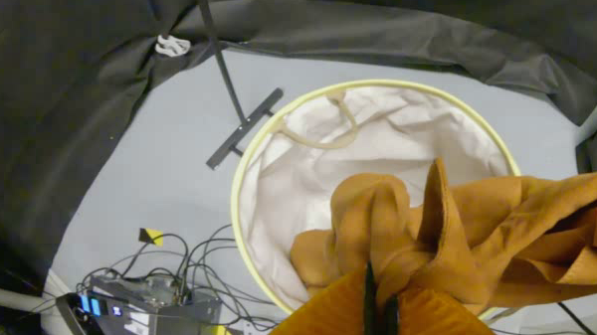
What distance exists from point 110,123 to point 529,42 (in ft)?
4.376

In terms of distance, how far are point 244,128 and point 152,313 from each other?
601 mm

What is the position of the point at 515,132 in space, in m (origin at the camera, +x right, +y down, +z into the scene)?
(0.649, -0.108, 0.789)

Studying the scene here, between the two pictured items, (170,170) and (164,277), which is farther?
(170,170)

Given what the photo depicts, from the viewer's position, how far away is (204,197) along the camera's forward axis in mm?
842

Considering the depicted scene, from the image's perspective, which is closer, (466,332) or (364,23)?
(466,332)

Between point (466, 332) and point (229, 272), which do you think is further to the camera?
point (229, 272)

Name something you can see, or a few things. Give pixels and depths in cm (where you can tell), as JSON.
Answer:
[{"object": "round white laundry hamper", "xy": [306, 164]}, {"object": "brown garment", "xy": [486, 229]}, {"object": "grey floor", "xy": [167, 154], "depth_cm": 89.6}]

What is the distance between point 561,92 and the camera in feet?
2.413

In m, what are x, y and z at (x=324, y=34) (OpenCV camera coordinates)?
(0.060, -0.433, 0.842)

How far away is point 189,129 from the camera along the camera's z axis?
912mm

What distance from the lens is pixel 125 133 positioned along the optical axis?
94.0cm

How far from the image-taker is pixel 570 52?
0.614 metres

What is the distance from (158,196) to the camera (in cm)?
85.9

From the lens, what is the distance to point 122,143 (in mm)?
930

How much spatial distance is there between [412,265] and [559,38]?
3.111 ft

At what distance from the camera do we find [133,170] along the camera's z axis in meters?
0.896

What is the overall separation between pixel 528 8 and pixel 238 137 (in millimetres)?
902
